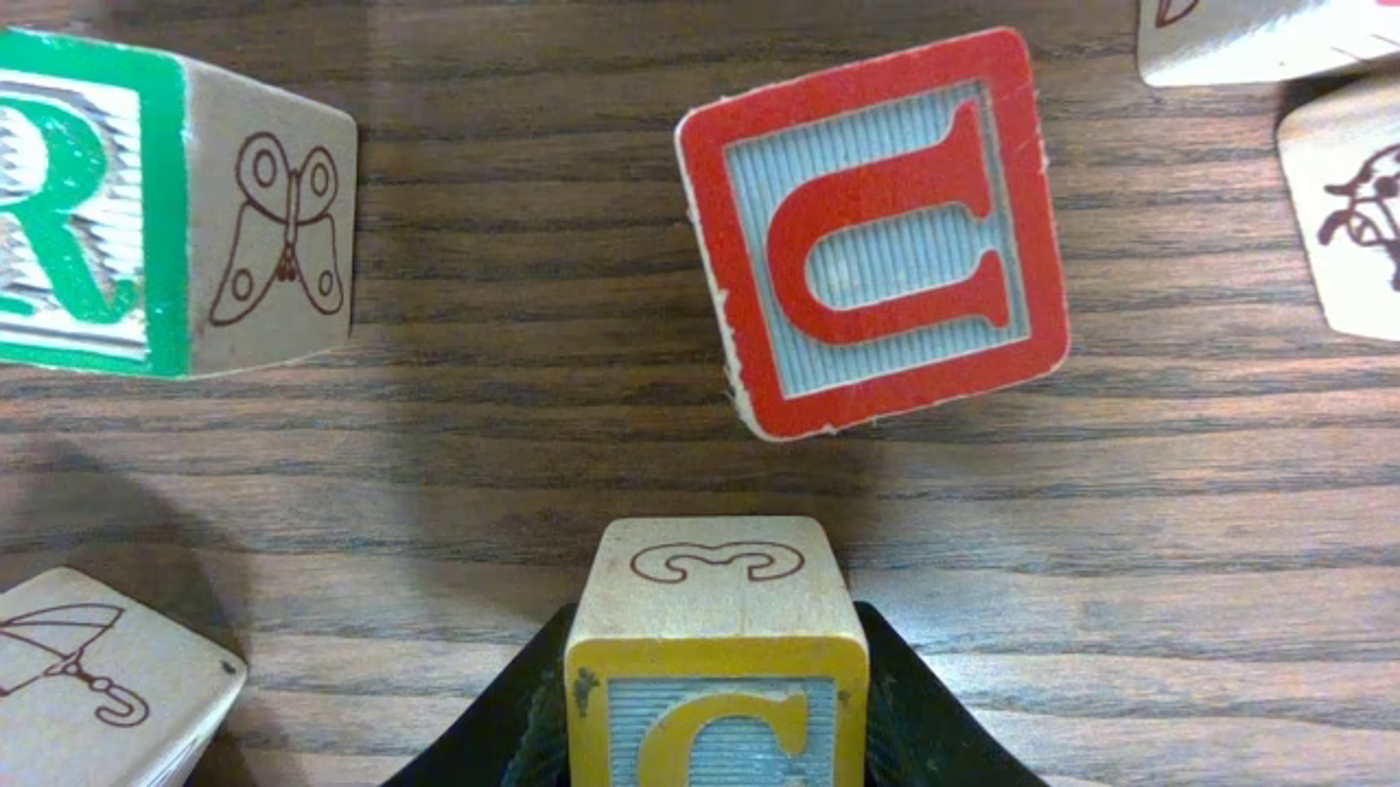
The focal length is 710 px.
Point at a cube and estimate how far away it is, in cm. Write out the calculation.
Location: (178, 171)
Edge pixels: (166, 377), (180, 58)
Apparent span = sqrt((180 - 166)^2 + (377 - 58)^2) = 319 px
Physical span ≈ 2.7 cm
Distance = focal length * physical span / apparent span = 710 * 2.7 / 319 = 6.0 cm
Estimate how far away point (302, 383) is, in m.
0.093
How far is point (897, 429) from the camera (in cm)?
9.5
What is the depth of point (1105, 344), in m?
0.093
